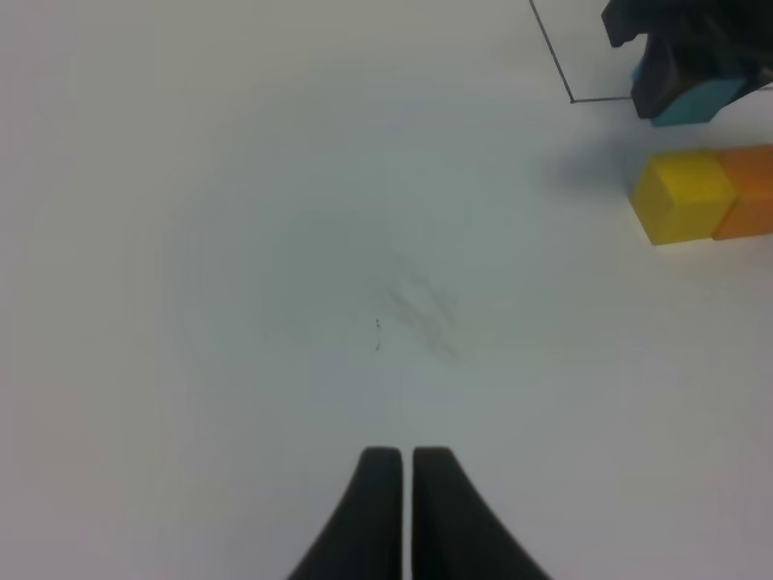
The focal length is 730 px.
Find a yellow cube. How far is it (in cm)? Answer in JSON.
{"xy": [683, 198], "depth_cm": 37.7}
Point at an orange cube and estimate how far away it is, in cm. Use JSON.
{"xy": [747, 166], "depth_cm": 39.2}
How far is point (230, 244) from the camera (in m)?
0.385
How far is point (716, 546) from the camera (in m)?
0.307
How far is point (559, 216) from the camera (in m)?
0.407
